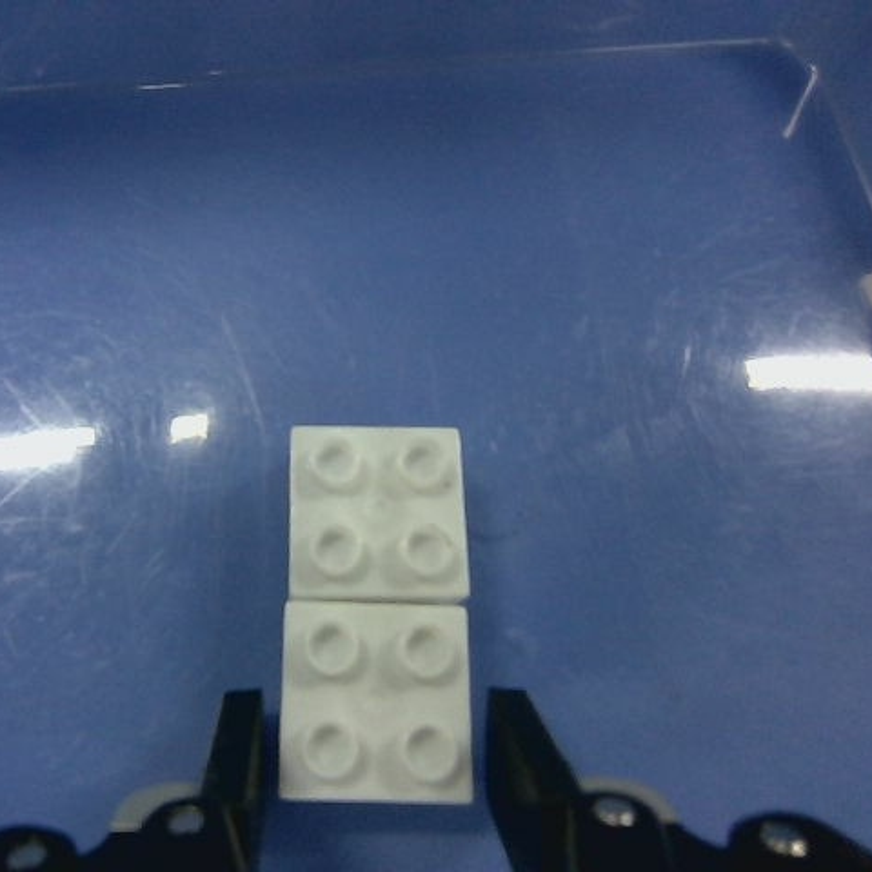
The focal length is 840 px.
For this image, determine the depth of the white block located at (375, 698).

14.1cm.

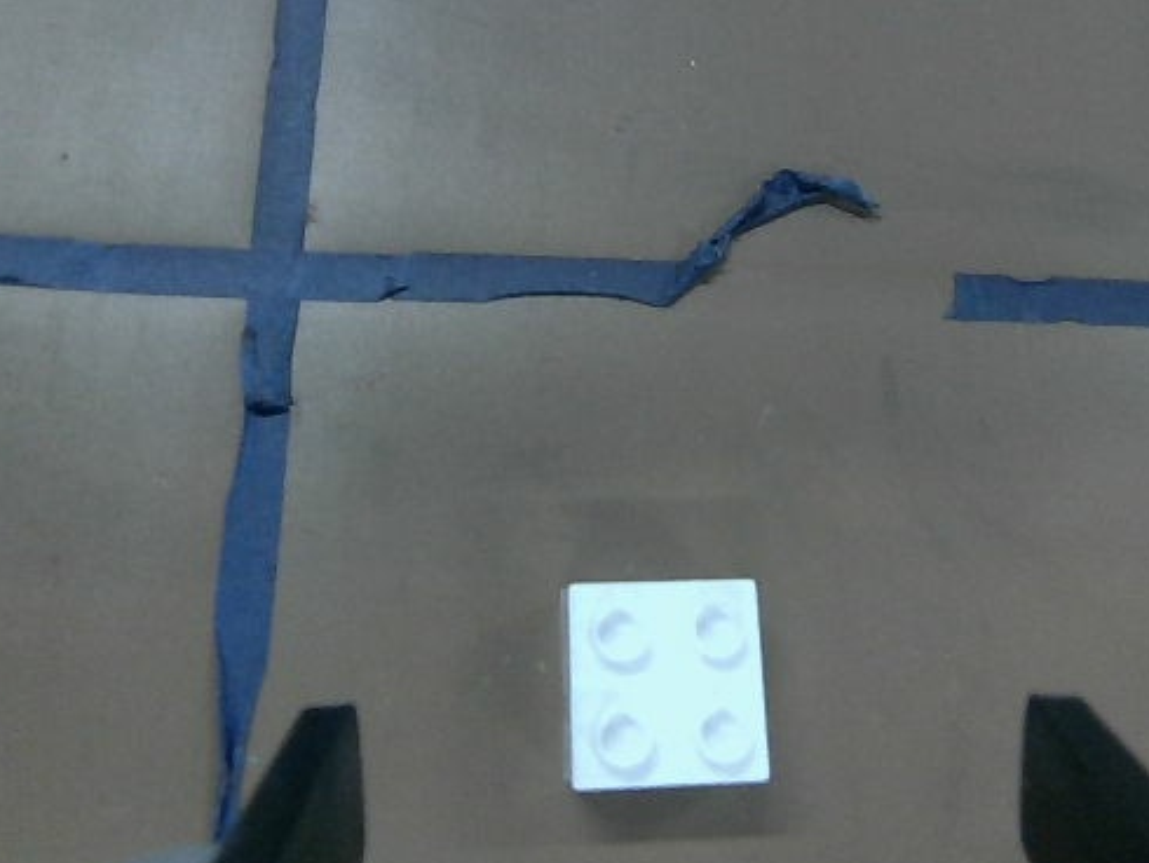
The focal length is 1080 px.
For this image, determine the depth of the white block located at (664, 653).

17.9cm.

